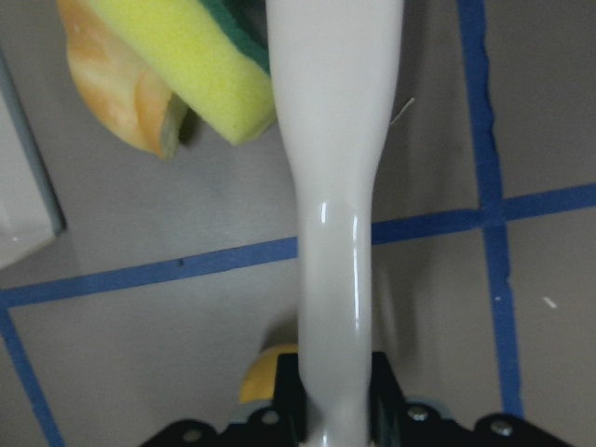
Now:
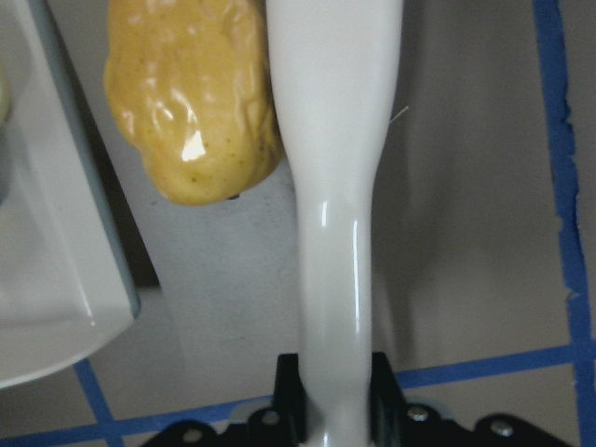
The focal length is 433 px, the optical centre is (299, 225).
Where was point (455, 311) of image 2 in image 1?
out of view
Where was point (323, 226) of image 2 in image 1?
moved
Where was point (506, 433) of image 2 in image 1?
on the gripper
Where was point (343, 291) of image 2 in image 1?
moved
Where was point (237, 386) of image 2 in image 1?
out of view
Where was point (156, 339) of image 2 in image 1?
out of view
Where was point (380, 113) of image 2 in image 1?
moved
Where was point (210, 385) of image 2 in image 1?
out of view
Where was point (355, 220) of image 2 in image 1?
moved
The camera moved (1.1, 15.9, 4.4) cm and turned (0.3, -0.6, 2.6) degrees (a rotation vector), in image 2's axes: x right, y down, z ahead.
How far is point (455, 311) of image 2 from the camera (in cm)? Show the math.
Match in image 1: out of view, so can't triangulate
Depth by eye ≈ 19.5 cm
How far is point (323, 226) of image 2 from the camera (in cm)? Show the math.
Match in image 1: it moved, so can't triangulate
Depth by eye ≈ 12.3 cm
